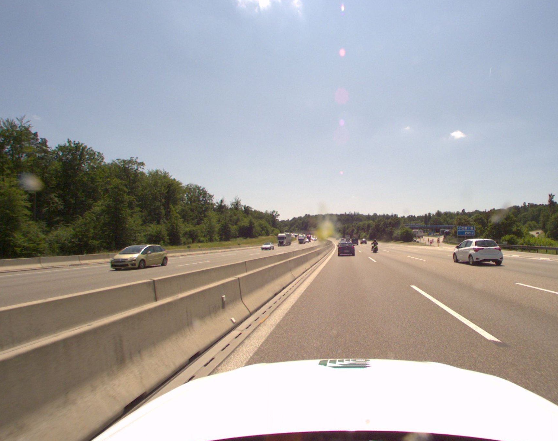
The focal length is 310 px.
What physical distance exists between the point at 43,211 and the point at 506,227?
10712 cm

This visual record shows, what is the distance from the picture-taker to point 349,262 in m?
21.7

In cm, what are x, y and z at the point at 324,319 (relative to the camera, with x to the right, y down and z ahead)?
(91, 188, 591)

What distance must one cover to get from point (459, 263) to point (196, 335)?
1675 centimetres

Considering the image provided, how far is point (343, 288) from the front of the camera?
31.7ft

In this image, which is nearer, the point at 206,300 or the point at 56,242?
the point at 206,300

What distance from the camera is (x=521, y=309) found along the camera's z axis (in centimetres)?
561

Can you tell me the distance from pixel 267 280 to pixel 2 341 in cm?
552

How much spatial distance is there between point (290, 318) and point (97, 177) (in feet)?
318

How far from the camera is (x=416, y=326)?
196 inches

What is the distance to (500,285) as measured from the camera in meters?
8.62

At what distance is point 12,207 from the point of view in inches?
2308

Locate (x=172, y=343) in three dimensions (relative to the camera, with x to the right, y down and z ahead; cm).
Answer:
(-125, 150, 411)

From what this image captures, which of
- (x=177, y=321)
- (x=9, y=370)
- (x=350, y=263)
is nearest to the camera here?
(x=9, y=370)

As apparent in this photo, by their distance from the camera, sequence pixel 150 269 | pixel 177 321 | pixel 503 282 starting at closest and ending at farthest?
1. pixel 177 321
2. pixel 503 282
3. pixel 150 269

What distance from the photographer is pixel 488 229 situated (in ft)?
182

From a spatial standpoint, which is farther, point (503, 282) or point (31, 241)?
point (31, 241)

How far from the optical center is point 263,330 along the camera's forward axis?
5391mm

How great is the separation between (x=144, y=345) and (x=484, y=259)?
1578cm

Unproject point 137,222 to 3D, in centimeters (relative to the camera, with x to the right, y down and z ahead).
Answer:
(-3215, 64, 8265)

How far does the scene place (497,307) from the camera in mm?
6043

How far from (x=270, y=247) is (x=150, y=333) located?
61559 mm

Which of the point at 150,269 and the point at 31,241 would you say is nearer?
the point at 150,269
